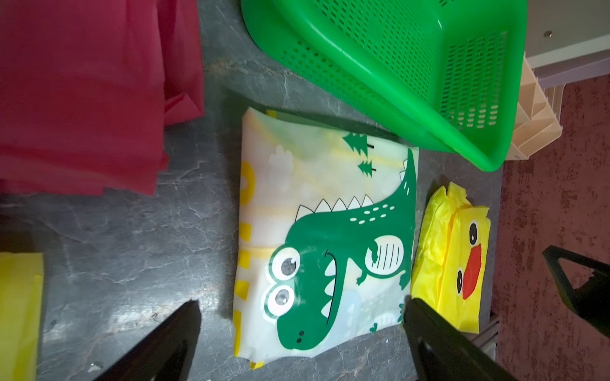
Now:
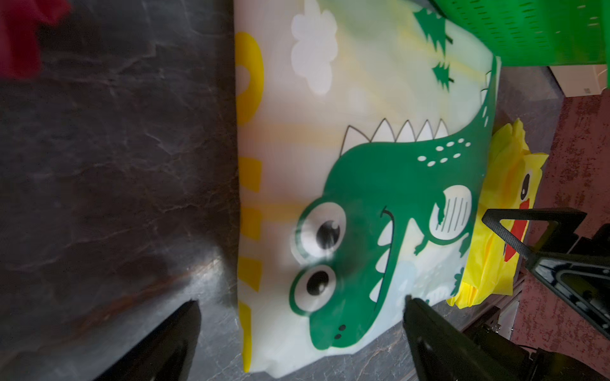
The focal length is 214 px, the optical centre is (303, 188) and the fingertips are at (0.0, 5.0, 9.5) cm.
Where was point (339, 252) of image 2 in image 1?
[296, 278]
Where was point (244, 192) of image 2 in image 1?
[241, 241]
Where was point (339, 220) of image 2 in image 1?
[295, 258]
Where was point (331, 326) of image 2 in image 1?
[293, 331]
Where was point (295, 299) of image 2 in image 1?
[268, 306]
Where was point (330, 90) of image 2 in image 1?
[289, 188]
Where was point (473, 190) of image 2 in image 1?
[403, 238]
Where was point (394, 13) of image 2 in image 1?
[329, 141]
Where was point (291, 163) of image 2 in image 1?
[267, 226]
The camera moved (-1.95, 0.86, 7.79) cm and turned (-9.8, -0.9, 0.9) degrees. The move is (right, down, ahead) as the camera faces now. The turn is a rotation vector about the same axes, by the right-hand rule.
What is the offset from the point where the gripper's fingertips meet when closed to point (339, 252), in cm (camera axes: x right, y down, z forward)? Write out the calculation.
Match in image 1: (296, 278)
Lens distortion: small
With the camera's turn undone = (296, 278) rotated by (9.8, 0.9, -0.9) degrees = (301, 237)
Shift in x = 301 − 339 = -38 px
Pixels from centre = 301 − 303 = -2 px
Depth = (focal length × move right − pixels from centre × move ahead) / shift = (214 × (-1.95) − (-2) × 7.79) / (-38) = (-417.3 − (-15.58)) / (-38) = -401.72 / (-38) = 10.6 cm
Right of the camera ≈ 1.8 cm
Down from the camera ≈ 3.0 cm
Offset = (right, down, depth) − fingertips = (1.8, 3.0, 10.6) − (0.0, 5.0, 9.5) = (1.8, -2.0, 1.1) cm
Between the fingers? no
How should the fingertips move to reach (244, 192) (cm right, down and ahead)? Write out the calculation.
Match in image 1: (241, 241)
Lens distortion: small, but non-square pixels can throw off triangulation
Depth ≈ 9.1 cm
Right of the camera = (x − centre x) × depth / focal length = (244 − 303) × 9.1 / 214 = -2.5 cm
Down from the camera = (y − centre y) × depth / focal length = (192 − 188) × 9.1 / 214 = 0.2 cm
Offset = (right, down, depth) − fingertips = (-2.5, 0.2, 9.1) − (0.0, 5.0, 9.5) = (-2.5, -4.8, -0.4) cm
Between the fingers? no
